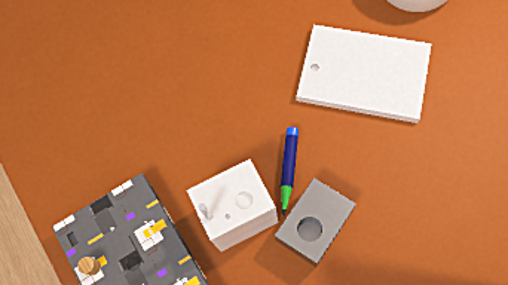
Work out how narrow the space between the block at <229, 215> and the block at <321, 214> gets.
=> about 0.8 cm
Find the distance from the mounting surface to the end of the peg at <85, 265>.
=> about 1.6 cm
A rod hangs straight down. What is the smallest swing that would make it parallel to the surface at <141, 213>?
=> about 90 degrees
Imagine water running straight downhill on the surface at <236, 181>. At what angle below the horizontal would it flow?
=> about 0 degrees
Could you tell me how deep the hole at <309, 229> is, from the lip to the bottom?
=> about 2.1 cm
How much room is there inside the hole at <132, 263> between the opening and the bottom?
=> about 0.4 cm
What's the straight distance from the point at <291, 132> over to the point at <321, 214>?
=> about 9.3 cm
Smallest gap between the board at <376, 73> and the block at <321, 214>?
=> about 8.8 cm
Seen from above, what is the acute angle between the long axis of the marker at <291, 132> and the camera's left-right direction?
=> about 83 degrees
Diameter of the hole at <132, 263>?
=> about 1.5 cm
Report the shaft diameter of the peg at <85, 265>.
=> about 1.5 cm
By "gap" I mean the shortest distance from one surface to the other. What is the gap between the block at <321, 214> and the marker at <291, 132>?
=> about 0.5 cm
